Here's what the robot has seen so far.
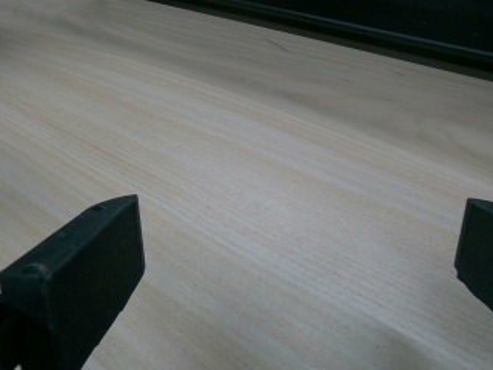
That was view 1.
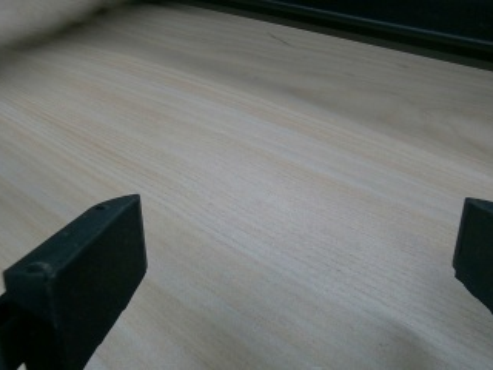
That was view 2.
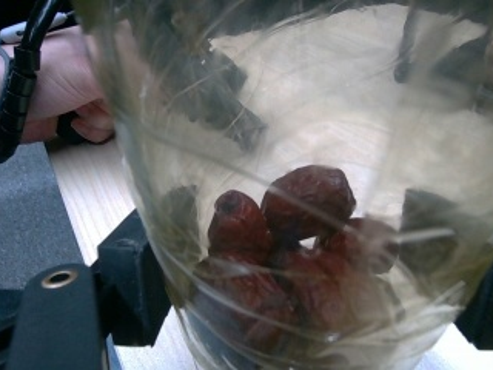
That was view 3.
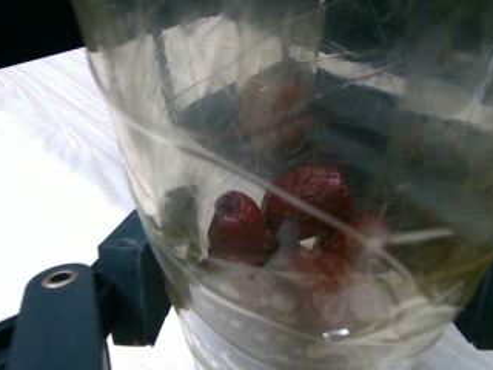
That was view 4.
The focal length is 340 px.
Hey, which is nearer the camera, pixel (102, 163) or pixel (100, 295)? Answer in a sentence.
Comparing pixel (102, 163) and pixel (100, 295), the smaller distance from the camera belongs to pixel (100, 295).
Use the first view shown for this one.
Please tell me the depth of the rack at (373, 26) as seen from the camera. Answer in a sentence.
The z-distance from the camera to the rack at (373, 26) is 23 cm.
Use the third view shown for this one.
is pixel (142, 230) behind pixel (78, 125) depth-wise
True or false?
False.
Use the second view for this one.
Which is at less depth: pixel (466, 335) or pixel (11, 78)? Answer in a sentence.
From the camera's viewpoint, the closer of pixel (466, 335) and pixel (11, 78) is pixel (466, 335).
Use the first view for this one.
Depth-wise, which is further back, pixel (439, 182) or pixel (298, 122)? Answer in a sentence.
Of pixel (439, 182) and pixel (298, 122), the one with the larger depth is pixel (298, 122).
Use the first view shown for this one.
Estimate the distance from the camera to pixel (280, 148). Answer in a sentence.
The estimated depth of pixel (280, 148) from the camera is 17 cm.
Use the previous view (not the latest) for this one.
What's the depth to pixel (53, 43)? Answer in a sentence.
Pixel (53, 43) has a depth from the camera of 21 cm.
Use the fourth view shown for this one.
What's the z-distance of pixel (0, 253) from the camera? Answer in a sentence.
The depth of pixel (0, 253) is 21 cm.
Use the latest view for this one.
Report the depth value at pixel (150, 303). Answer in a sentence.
The distance from the camera to pixel (150, 303) comes out to 7 cm.
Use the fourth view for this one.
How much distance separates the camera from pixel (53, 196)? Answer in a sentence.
From where the picture was taken, pixel (53, 196) is about 25 cm away.
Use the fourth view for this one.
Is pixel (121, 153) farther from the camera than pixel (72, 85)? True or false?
False.
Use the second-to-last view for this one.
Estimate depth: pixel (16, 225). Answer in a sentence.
The camera sees pixel (16, 225) at a depth of 113 cm.
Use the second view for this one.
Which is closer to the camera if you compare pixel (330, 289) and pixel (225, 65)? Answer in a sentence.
Between pixel (330, 289) and pixel (225, 65), the one closer to the camera is pixel (330, 289).
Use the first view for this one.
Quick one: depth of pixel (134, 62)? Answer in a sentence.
Pixel (134, 62) lies at roughly 25 cm from the camera.
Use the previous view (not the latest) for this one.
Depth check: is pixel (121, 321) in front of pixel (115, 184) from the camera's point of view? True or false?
True.
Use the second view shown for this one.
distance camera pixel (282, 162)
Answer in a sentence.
The camera sees pixel (282, 162) at a depth of 16 cm.
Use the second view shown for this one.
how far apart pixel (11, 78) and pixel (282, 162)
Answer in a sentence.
In the real scene, pixel (11, 78) and pixel (282, 162) are separated by 22 cm, point to point.
